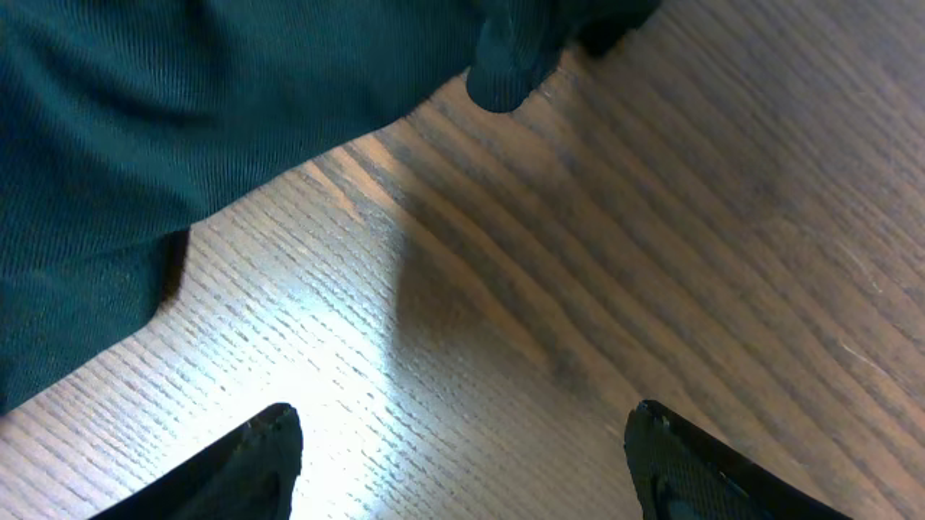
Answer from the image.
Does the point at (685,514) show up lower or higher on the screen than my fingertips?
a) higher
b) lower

b)

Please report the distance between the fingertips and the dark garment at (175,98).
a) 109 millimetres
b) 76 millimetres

a)

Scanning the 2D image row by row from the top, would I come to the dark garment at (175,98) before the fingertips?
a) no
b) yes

b)

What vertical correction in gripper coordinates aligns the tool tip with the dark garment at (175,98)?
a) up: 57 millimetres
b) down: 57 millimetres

a)

